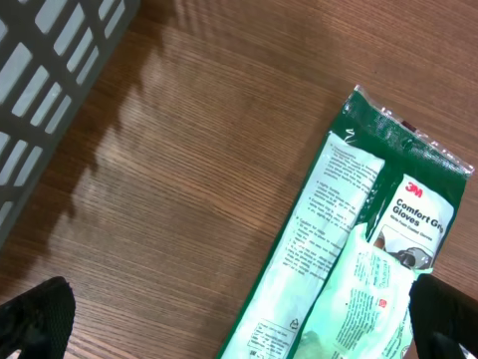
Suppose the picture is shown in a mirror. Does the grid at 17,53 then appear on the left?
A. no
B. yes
A.

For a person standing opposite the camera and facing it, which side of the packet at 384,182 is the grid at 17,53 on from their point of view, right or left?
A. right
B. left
A.

